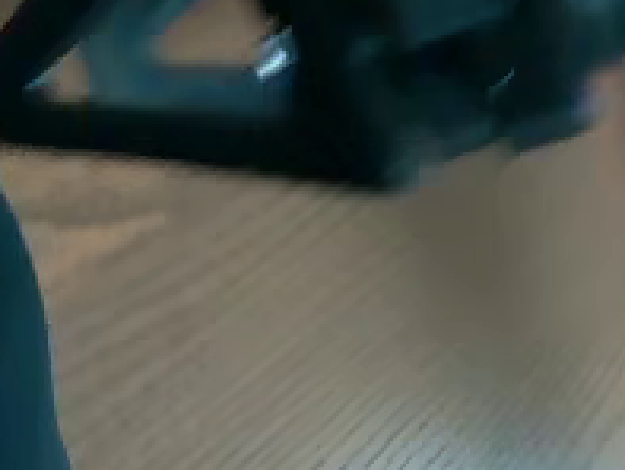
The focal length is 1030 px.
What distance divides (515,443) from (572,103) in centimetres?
24.0

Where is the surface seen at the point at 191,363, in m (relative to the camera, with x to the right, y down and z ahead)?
(-0.027, 0.030, 0.243)

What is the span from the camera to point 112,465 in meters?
0.221

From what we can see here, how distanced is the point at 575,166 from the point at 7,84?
29.0 cm

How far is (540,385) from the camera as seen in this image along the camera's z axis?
378 millimetres

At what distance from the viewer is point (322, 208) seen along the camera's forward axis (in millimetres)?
288

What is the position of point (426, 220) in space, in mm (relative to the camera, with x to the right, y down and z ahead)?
(37, -4, 329)

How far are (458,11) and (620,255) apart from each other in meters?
0.341

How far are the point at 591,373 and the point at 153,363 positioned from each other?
238mm

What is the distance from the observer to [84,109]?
0.181 m

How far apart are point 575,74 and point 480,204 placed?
220 millimetres

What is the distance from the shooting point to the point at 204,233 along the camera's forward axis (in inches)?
9.90

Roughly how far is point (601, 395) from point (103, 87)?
29.8 centimetres

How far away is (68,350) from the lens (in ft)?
0.711

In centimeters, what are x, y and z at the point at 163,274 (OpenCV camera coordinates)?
(-3.3, 0.9, 24.0)

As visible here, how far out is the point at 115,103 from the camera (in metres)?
0.181

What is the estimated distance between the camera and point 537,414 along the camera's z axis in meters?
0.374

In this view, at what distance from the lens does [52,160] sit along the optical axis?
0.720ft

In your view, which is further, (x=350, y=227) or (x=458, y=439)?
(x=458, y=439)
